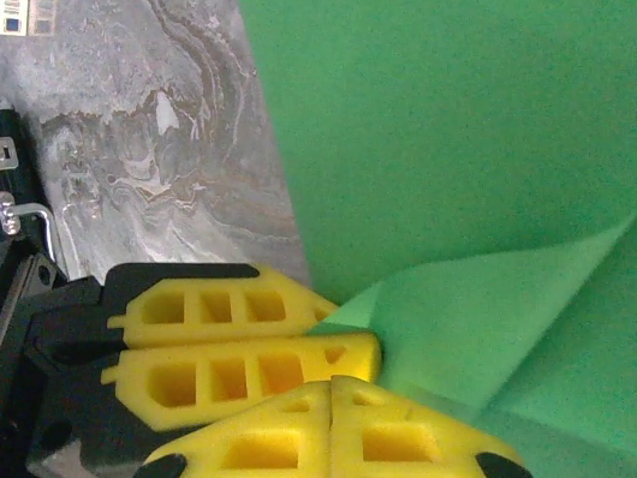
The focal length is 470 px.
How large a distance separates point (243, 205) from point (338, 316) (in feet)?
0.22

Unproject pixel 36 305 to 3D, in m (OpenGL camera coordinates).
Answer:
(-0.068, -0.016, -0.114)

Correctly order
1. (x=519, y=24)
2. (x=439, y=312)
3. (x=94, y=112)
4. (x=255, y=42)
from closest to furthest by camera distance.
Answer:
(x=519, y=24) < (x=439, y=312) < (x=255, y=42) < (x=94, y=112)

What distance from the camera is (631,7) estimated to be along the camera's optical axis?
0.07 meters

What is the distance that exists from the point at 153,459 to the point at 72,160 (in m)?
0.32

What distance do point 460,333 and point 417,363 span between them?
16mm

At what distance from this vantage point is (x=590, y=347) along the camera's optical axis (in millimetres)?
85

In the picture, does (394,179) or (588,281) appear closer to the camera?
(588,281)

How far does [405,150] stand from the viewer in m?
0.11

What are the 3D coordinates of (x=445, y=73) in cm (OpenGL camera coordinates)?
(2.6, 3.4, -9.5)

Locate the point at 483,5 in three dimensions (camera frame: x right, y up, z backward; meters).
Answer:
(0.031, 0.044, -0.085)

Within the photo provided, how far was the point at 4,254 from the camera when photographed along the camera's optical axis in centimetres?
13.4

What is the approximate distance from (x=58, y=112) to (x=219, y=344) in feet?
0.99

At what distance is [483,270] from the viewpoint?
97mm

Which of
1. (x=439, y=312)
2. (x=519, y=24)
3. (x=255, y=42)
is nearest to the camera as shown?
(x=519, y=24)

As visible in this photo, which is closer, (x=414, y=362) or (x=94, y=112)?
(x=414, y=362)

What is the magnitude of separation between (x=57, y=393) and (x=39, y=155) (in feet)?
1.25

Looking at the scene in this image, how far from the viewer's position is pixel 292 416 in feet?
0.25

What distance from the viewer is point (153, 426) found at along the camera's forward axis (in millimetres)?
92

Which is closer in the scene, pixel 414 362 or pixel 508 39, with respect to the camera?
pixel 508 39

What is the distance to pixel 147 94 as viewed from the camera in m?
0.21

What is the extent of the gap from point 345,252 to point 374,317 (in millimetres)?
21

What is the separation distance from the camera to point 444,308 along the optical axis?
105 millimetres
